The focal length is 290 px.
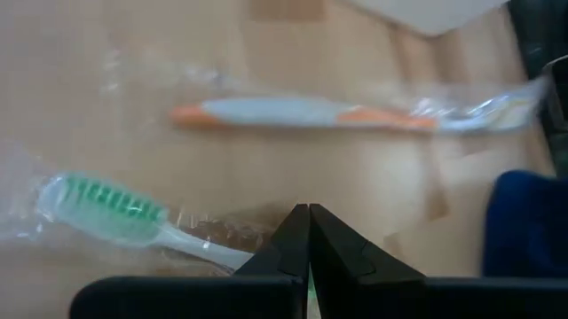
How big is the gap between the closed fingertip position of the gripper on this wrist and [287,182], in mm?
15

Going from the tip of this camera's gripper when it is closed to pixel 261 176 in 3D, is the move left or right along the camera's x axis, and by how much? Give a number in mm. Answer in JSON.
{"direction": "left", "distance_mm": 19}

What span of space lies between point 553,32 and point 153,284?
0.275 m

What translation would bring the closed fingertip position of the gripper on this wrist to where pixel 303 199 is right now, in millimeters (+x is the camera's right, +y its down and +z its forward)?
(-3, -4, 3)

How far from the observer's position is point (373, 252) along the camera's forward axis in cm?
6.8

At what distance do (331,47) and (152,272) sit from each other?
113 mm

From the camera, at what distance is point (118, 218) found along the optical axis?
88 mm

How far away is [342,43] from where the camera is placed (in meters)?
0.130

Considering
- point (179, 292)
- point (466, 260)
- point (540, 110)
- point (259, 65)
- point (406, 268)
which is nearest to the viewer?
point (179, 292)

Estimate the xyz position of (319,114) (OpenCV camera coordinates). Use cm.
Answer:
(1.4, -2.0, 11.9)

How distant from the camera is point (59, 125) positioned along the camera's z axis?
8.6 centimetres

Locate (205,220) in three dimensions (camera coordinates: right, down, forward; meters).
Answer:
(-0.027, 0.020, 0.098)

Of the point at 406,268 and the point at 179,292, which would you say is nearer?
the point at 179,292

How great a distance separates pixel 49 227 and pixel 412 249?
0.136m

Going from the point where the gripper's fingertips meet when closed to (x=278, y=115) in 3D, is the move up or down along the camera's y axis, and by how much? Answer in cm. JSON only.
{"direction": "up", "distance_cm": 3.7}

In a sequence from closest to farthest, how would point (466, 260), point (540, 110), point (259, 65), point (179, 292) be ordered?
1. point (179, 292)
2. point (259, 65)
3. point (466, 260)
4. point (540, 110)

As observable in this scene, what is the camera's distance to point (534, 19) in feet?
0.627

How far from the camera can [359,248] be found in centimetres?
7.0

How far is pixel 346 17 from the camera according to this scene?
5.26 inches

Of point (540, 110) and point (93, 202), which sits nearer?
point (93, 202)

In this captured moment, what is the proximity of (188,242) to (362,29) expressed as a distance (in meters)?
0.120

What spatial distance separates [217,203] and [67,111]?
0.055 metres

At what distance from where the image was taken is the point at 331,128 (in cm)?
12.2

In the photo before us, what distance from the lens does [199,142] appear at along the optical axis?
3.97 inches

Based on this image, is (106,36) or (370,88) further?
(370,88)

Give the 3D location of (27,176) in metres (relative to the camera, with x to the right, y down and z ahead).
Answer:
(-0.074, 0.004, 0.082)

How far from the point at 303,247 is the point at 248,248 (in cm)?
3.7
